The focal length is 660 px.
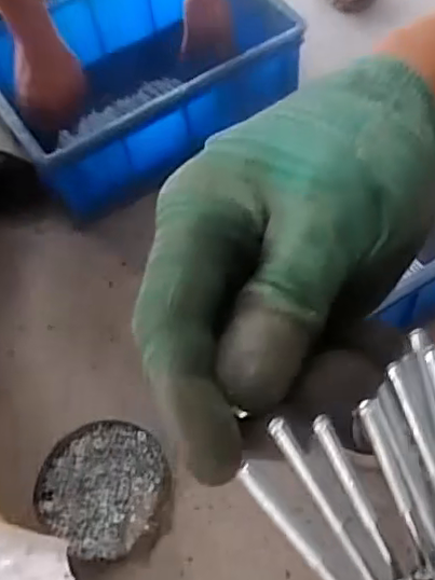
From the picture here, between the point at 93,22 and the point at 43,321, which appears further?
the point at 93,22

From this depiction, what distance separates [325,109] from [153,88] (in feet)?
2.986

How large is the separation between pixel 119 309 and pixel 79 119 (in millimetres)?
361

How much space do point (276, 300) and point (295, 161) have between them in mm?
43

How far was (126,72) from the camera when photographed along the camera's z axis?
3.481 ft

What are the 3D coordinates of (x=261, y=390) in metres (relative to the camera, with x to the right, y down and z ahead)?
(0.013, 0.029, 0.189)

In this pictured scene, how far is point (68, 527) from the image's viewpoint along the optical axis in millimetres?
711

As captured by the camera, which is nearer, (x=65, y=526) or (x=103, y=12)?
(x=65, y=526)

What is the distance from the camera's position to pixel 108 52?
104.8 centimetres

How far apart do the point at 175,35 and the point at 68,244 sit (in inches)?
15.16

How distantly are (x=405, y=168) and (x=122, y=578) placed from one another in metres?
0.603

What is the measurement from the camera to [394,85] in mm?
214

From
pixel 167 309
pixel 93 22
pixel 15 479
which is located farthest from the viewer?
pixel 93 22

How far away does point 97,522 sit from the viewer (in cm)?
71.5

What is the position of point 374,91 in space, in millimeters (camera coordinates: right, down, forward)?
(51, -65, 211)

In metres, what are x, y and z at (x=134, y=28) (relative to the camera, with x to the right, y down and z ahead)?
(-0.127, -0.405, 1.034)

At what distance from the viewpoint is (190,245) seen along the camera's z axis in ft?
0.653

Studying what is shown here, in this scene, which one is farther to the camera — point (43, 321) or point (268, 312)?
point (43, 321)

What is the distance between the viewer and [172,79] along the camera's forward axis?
1064mm

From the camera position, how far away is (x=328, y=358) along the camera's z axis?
0.199 meters

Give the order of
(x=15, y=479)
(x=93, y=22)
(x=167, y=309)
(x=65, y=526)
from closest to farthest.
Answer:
(x=167, y=309)
(x=65, y=526)
(x=15, y=479)
(x=93, y=22)

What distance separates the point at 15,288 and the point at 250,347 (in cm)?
75.6

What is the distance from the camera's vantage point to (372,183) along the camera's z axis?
19.4 centimetres
